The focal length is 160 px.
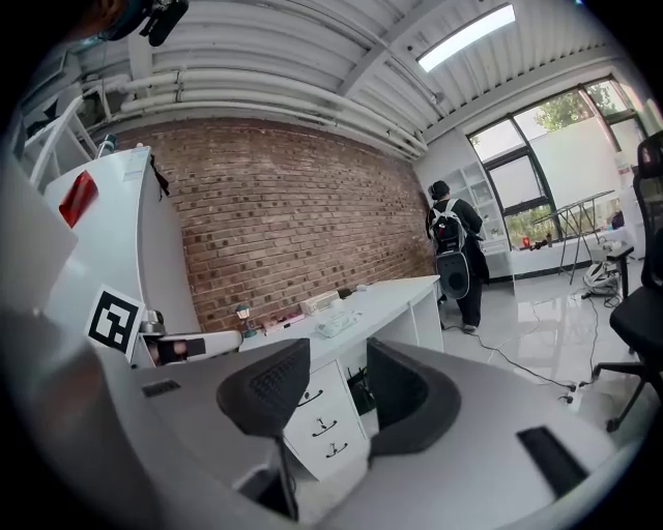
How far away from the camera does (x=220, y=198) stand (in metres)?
0.864

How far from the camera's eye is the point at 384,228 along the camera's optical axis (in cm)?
170.2

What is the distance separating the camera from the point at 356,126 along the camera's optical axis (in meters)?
1.550

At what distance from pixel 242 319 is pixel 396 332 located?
35.22 inches

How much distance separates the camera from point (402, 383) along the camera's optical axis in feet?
0.215

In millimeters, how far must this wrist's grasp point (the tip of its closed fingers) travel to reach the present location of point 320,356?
406

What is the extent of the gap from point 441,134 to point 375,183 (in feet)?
5.779

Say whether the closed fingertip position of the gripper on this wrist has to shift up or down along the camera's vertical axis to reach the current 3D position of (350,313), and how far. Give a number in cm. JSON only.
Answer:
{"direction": "down", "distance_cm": 16.3}

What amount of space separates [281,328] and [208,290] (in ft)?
1.610

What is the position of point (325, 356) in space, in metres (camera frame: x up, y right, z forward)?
(-0.292, -0.033, 0.445)

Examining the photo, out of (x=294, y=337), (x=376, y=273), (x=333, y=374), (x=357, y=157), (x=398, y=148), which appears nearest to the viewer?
(x=333, y=374)

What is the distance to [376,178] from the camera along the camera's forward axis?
181.8cm

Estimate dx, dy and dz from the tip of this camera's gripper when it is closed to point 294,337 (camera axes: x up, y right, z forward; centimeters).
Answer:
(-27.2, -17.3, 52.1)

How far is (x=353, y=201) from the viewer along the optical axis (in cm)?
151.1

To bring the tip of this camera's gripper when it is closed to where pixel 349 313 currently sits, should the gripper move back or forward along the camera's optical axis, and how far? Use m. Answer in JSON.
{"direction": "forward", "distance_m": 0.549}

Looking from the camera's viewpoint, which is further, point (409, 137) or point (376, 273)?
point (409, 137)

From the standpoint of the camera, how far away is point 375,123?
159.5cm

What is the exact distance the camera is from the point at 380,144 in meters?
1.947

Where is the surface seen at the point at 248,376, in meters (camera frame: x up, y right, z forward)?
(-0.050, -0.039, 0.055)

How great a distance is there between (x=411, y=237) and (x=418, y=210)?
2.094ft

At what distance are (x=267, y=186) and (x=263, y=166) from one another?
0.202m

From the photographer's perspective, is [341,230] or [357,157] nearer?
[341,230]

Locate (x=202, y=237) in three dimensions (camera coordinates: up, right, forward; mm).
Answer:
(155, -817, 780)

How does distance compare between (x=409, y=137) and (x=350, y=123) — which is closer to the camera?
(x=350, y=123)

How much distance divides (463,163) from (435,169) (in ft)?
1.628

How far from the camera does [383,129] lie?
1.695 meters

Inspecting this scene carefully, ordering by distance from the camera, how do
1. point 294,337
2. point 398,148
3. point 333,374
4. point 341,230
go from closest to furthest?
point 333,374 → point 294,337 → point 341,230 → point 398,148
